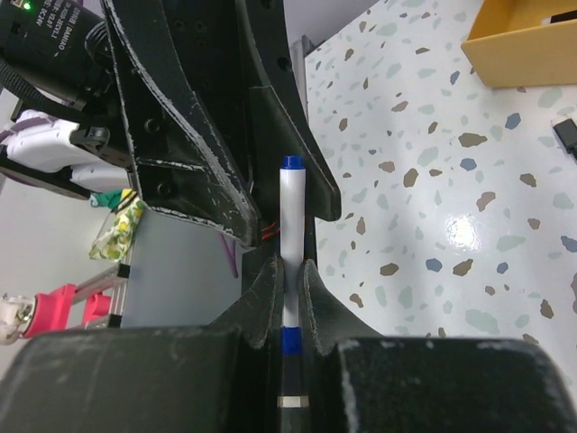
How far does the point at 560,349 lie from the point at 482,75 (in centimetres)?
23.6

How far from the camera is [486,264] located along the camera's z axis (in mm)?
294

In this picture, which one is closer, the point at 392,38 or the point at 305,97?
the point at 392,38

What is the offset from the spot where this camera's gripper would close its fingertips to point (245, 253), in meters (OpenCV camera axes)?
(-0.070, 0.027, 0.360)

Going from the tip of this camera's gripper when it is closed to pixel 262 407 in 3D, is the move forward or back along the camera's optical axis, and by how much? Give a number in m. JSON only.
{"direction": "back", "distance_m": 0.088}

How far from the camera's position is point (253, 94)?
0.538 ft

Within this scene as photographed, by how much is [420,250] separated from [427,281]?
3.1cm

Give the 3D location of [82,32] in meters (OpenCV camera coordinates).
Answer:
(-0.117, -0.104, 0.192)

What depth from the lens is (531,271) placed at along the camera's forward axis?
0.270m

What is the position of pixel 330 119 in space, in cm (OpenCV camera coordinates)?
(4.7, -13.9, 48.3)

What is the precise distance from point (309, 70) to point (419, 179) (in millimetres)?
289

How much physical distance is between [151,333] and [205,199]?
0.394ft

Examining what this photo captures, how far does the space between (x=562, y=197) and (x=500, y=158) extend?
0.060 m

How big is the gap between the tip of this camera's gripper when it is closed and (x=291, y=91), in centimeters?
7.7

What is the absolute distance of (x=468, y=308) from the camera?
0.963 ft

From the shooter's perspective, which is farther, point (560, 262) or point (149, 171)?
point (560, 262)

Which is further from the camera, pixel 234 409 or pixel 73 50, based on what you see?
pixel 73 50

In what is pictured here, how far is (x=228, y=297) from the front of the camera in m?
0.506

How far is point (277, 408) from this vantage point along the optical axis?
0.072 metres

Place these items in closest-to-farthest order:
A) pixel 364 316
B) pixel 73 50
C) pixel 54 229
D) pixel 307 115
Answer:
pixel 73 50 < pixel 364 316 < pixel 307 115 < pixel 54 229

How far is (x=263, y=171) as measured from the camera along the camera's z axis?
0.172m

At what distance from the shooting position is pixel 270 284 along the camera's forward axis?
0.354ft

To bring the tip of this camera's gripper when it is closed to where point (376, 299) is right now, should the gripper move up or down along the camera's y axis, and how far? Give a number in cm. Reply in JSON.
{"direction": "down", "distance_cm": 5.9}

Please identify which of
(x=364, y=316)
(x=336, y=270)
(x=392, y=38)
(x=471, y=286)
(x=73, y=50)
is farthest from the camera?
(x=392, y=38)

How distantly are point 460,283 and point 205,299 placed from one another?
14.79 inches

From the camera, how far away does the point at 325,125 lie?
1.591ft

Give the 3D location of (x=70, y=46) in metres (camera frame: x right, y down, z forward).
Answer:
(-0.121, -0.094, 0.189)
